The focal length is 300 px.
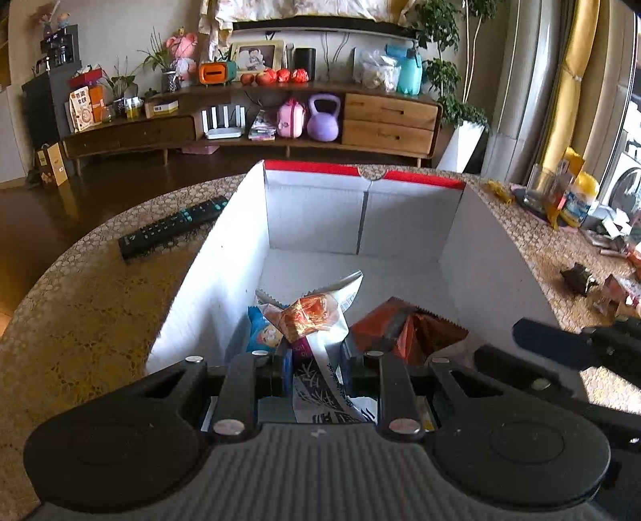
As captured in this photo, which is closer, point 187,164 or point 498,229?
point 498,229

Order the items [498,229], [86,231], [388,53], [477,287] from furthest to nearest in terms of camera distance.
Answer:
1. [388,53]
2. [86,231]
3. [477,287]
4. [498,229]

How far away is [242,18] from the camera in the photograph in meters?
1.17

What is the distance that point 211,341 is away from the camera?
0.543 ft

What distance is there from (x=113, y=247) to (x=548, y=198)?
2.264 feet

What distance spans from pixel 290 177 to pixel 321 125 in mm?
1294

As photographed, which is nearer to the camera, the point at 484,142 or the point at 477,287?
the point at 477,287

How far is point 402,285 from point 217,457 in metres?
0.26

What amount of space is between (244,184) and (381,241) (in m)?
0.15

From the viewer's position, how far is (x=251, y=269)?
0.25 m

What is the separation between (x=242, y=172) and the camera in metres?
1.49

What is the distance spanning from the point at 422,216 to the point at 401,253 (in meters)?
0.05

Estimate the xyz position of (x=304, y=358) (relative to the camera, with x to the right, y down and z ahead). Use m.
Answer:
(-0.005, 0.035, 0.111)

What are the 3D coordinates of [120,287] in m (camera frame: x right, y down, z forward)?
(-0.206, 0.022, 0.264)

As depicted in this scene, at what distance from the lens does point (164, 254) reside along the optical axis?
0.31m

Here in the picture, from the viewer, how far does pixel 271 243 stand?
0.32m

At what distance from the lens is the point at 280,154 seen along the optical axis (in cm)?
163.4

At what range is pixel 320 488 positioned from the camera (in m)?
0.05

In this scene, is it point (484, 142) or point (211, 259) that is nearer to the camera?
point (211, 259)

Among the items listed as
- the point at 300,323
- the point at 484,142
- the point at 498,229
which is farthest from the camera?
the point at 484,142

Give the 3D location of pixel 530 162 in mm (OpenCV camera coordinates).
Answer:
(1168, -576, 1265)

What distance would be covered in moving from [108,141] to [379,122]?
161.9 cm

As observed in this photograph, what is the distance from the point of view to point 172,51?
126.3cm
